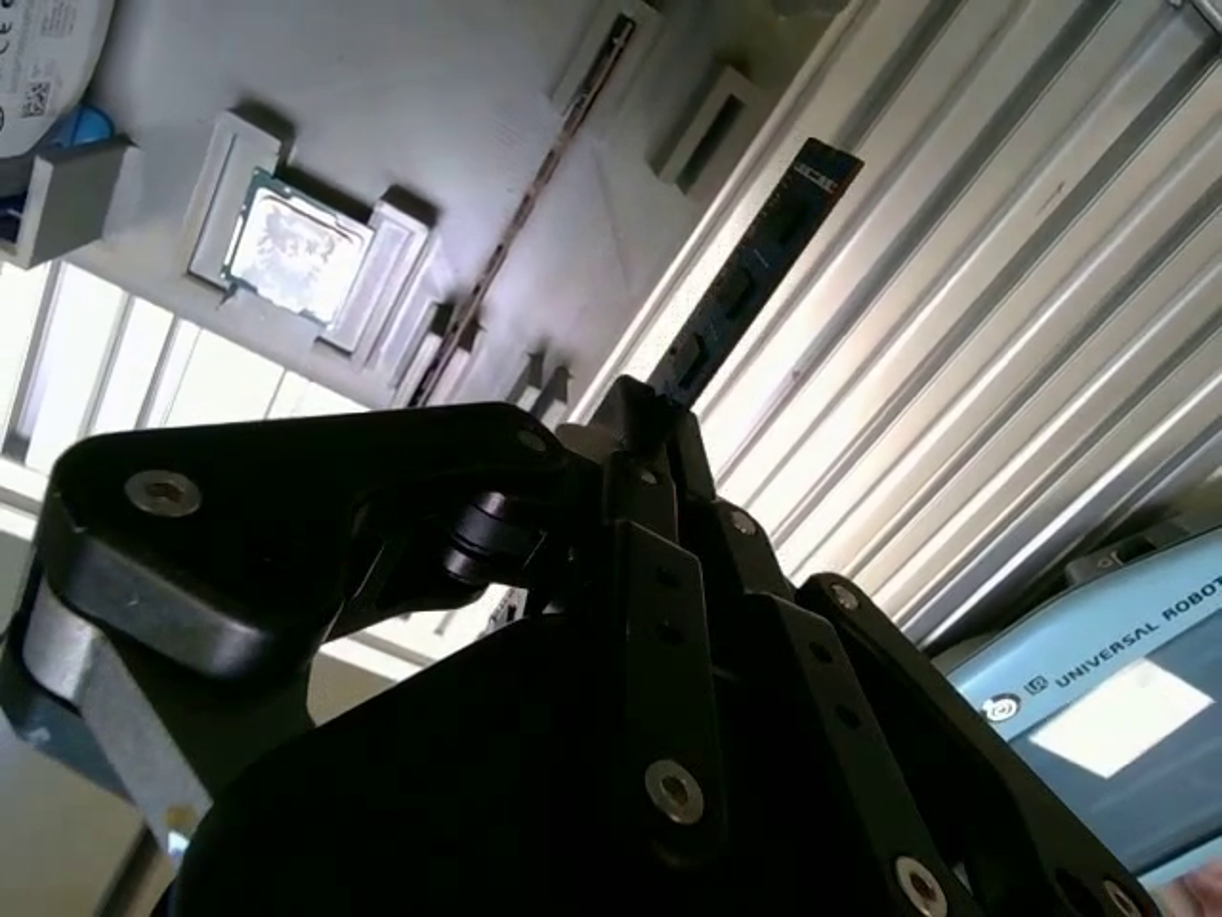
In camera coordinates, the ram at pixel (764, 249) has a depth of 5.3in.
